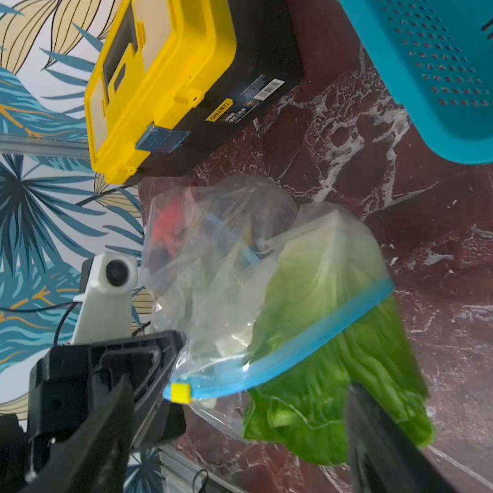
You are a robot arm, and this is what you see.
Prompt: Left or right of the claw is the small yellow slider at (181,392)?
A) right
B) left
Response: B

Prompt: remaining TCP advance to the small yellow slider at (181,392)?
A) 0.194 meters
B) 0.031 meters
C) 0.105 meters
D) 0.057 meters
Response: D

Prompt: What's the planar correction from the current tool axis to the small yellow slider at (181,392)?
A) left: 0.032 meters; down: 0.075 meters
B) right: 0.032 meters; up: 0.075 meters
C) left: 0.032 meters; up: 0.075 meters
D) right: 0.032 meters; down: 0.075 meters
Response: A

